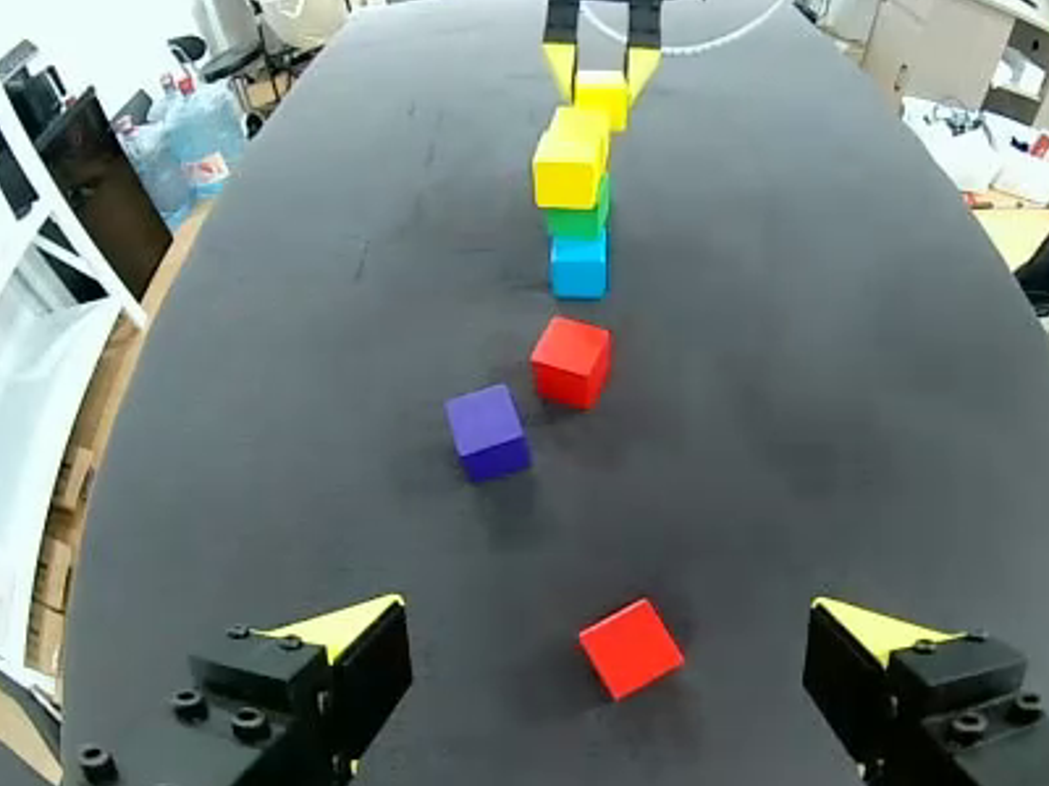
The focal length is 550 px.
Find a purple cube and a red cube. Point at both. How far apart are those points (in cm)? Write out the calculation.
Purple cube: at (489, 438), depth ≈ 24.0 cm
Red cube: at (570, 355), depth ≈ 26.4 cm
Gap in the image plane ≈ 5.2 cm
Depth gap = 26.4 - 24.0 = 2.4 cm
Total distance = sqrt(gap in the image plane^2 + depth gap^2) = sqrt(5.2^2 + 2.4^2) = 5.7 cm
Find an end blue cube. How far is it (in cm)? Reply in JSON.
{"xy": [575, 260], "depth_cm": 29.7}
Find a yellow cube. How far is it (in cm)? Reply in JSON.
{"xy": [570, 158], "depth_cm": 25.2}
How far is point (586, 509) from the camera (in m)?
0.254
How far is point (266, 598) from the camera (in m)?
0.223
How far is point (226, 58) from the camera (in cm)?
157.9
